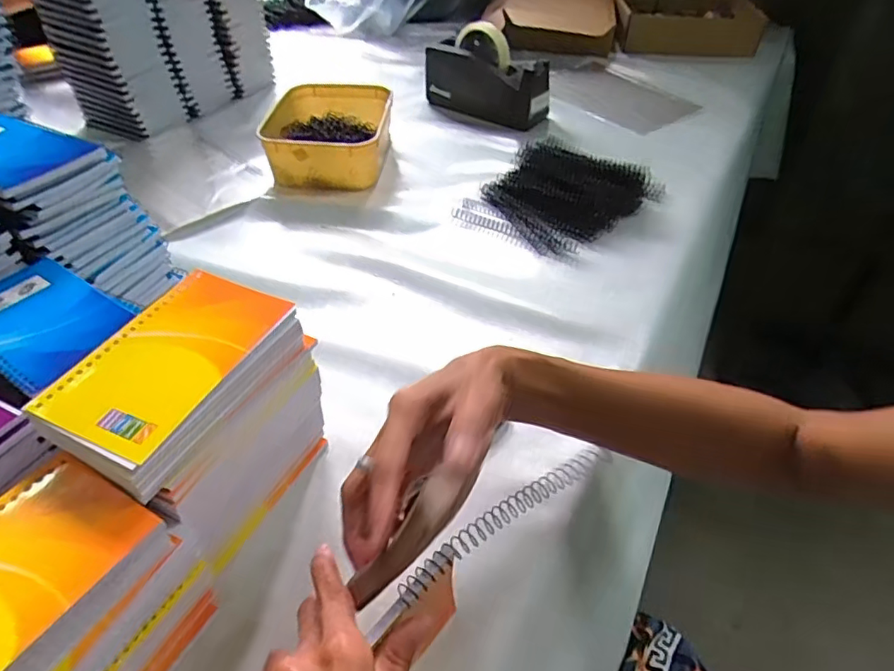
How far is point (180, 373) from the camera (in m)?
0.311
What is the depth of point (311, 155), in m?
0.731
